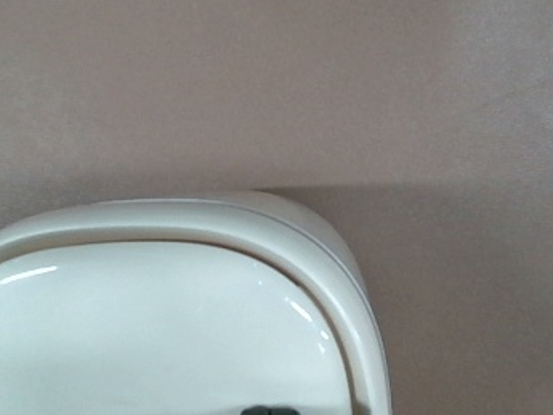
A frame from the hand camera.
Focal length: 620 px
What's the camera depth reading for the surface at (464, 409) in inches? Approx. 11.2 in.
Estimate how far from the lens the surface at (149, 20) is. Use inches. Approx. 11.4 in.
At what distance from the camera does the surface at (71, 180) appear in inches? Approx. 11.8 in.
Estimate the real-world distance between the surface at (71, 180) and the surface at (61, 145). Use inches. Approx. 0.7 in.
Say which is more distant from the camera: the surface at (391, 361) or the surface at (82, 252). The surface at (391, 361).
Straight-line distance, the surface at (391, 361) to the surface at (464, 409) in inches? Approx. 1.6 in.
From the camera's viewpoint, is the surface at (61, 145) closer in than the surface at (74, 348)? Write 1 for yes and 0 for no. 0
